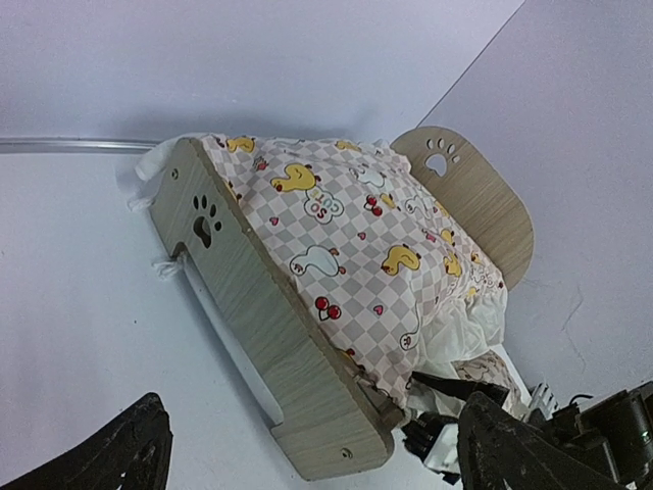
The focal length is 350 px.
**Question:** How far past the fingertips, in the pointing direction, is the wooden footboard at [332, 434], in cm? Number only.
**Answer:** 11.5

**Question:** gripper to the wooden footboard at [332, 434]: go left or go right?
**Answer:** right

